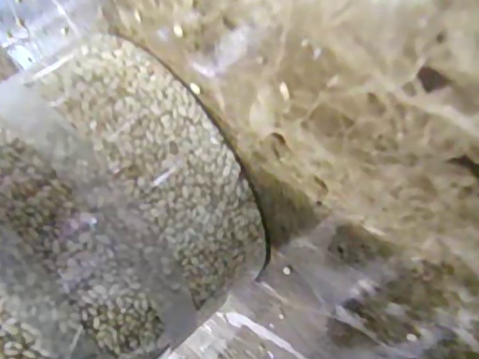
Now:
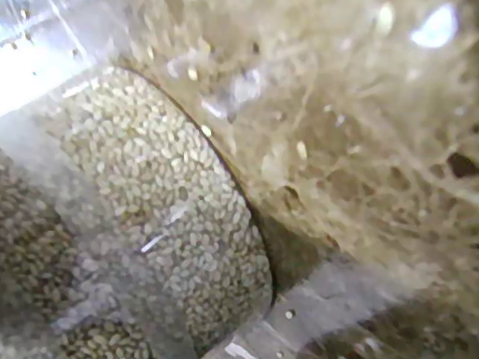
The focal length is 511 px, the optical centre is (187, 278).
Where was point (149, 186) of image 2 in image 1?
[141, 141]
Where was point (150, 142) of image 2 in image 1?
[140, 100]
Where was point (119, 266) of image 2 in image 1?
[116, 219]
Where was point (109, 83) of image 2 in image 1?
[98, 48]
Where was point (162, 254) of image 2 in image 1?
[155, 207]
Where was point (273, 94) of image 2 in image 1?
[253, 38]
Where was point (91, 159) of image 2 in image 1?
[84, 118]
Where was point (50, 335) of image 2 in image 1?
[52, 284]
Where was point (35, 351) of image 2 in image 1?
[38, 300]
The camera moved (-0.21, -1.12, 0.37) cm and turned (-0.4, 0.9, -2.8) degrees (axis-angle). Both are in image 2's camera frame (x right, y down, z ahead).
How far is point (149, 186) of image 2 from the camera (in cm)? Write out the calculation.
Match in image 1: (141, 141)
Lens distortion: small
Corrected for the turn = (141, 141) rotated by (0.4, -0.9, 2.8) degrees = (140, 135)
Disparity in y = 135 - 186 = -51 px
Pixels from centre = 135 - 278 = -143 px
Depth = (focal length · move down - pixels from centre · move ahead) / disparity = (511 · (-1.12) - (-143) · 0.37) / (-51) = (-572.32 - (-52.91)) / (-51) = -519.41 / (-51) = 10.2 cm
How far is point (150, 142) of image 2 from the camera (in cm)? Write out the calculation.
Match in image 1: (140, 100)
Lens distortion: small
Corrected for the turn = (140, 100) rotated by (0.4, -0.9, 2.8) degrees = (141, 93)
Disparity in y = 93 - 142 = -49 px
Pixels from centre = 93 - 278 = -185 px
Depth = (focal length · move down - pixels from centre · move ahead) / disparity = (511 · (-1.12) - (-185) · 0.37) / (-49) = (-572.32 - (-68.45)) / (-49) = -503.87 / (-49) = 10.3 cm
